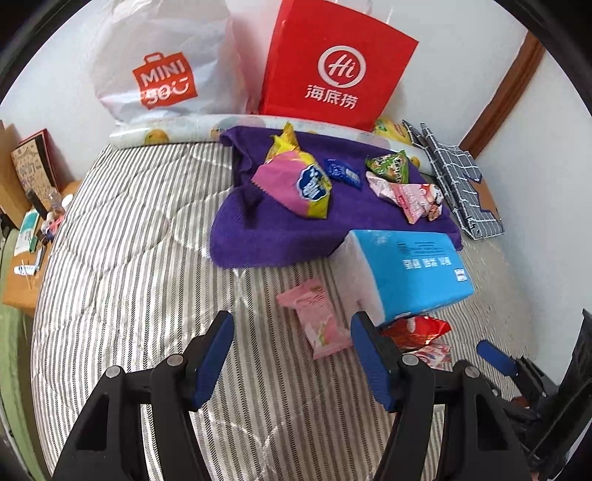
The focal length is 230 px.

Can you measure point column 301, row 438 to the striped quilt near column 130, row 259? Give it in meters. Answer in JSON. {"value_m": 0.230}
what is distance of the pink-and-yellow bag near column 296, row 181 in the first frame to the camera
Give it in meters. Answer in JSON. {"value_m": 0.204}
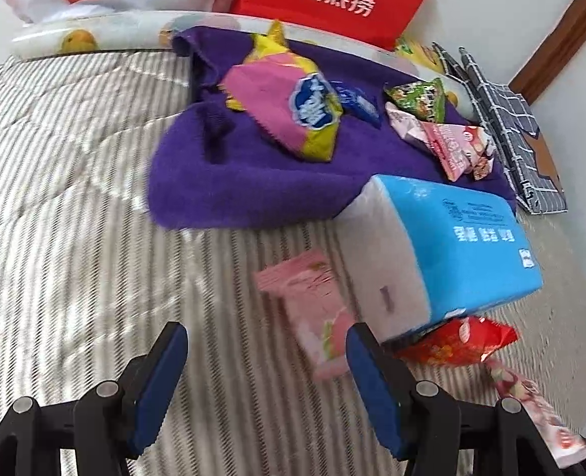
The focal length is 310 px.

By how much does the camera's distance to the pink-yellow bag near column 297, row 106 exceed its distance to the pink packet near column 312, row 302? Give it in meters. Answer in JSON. {"value_m": 0.024}
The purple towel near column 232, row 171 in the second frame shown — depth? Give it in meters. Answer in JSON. {"value_m": 0.157}
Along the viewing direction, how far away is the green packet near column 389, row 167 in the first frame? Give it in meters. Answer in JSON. {"value_m": 0.330}
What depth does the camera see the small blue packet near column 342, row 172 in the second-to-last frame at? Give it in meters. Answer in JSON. {"value_m": 0.306}
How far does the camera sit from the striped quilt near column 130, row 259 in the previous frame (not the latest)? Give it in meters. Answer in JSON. {"value_m": 0.189}
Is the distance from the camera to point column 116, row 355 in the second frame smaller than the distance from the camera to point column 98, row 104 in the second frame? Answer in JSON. {"value": true}
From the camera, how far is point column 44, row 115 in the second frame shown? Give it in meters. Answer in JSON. {"value_m": 0.179}
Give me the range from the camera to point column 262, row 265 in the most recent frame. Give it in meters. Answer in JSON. {"value_m": 0.178}
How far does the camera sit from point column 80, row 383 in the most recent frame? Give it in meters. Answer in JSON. {"value_m": 0.110}
